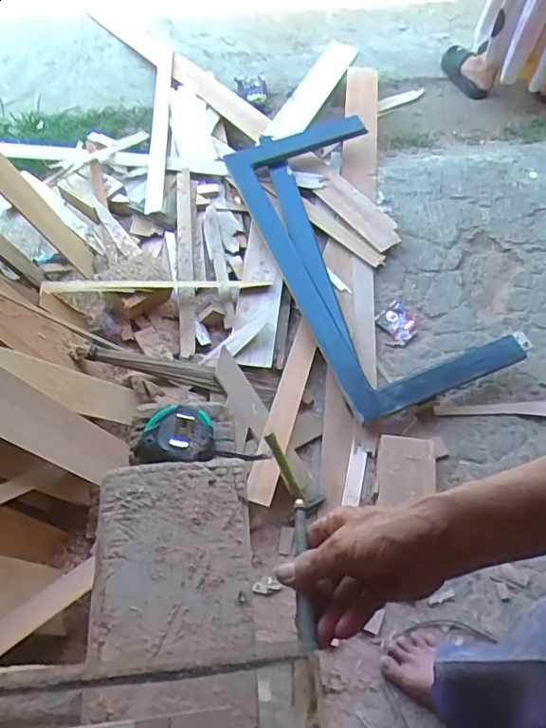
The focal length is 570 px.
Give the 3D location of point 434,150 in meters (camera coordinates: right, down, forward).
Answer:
(0.511, -0.676, 1.810)

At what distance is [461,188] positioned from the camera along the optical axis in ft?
5.384

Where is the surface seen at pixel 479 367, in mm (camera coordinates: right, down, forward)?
(468, 8, 1298)

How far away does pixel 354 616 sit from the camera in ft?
1.482

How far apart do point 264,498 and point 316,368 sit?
0.354 meters

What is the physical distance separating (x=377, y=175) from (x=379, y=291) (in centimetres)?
40.3

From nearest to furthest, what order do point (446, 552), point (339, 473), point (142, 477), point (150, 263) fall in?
point (446, 552)
point (142, 477)
point (339, 473)
point (150, 263)

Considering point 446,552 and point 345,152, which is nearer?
point 446,552

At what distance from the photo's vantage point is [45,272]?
1440 millimetres

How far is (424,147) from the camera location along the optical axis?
71.44 inches

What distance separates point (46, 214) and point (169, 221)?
1.210 feet

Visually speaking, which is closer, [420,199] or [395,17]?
[420,199]

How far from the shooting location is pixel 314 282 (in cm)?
144.1

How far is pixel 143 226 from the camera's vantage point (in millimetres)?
1522

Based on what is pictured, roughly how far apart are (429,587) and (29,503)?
2.947 ft

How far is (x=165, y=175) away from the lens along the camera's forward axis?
5.291 ft

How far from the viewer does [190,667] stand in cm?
41.7

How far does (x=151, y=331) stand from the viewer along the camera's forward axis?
1390 mm

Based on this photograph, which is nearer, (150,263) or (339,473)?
(339,473)

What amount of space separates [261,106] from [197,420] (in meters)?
1.581

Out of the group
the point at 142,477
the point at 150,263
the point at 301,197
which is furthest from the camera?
the point at 301,197

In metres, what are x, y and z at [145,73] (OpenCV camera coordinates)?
(-0.429, -0.977, 1.923)

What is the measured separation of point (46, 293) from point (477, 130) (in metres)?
1.479
